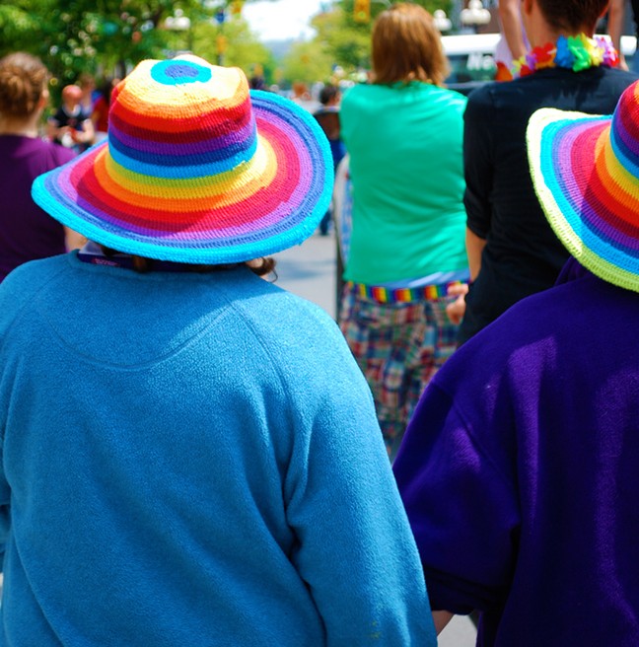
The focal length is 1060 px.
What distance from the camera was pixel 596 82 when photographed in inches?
108

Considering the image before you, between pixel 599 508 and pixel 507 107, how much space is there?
5.21 ft

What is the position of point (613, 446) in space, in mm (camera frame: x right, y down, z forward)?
(382, 159, 1374)

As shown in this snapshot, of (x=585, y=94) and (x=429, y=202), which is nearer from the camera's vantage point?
(x=585, y=94)

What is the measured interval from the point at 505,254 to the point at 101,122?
9.69m

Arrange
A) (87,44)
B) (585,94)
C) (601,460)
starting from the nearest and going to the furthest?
(601,460), (585,94), (87,44)

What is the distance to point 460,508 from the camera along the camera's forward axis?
4.82ft

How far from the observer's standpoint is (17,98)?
394cm

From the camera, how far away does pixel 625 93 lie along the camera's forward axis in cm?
143

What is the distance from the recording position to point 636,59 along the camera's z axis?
386 centimetres

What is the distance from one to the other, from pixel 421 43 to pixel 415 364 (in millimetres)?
1146

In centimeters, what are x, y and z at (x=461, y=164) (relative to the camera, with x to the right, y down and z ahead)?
(50, -56, 372)

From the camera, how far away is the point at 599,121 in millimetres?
1680

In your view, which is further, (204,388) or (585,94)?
(585,94)

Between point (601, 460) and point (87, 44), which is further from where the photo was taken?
point (87, 44)

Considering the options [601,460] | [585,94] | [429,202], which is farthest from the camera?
[429,202]

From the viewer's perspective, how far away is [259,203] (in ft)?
5.18

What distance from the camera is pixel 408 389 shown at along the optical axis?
4.01 meters

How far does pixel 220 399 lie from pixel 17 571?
0.46 meters

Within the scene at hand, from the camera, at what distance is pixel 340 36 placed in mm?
61281

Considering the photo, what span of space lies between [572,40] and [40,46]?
1519cm

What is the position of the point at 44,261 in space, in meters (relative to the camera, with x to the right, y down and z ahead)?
(-0.43, -0.10, 1.64)

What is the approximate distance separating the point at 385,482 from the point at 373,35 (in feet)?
8.68
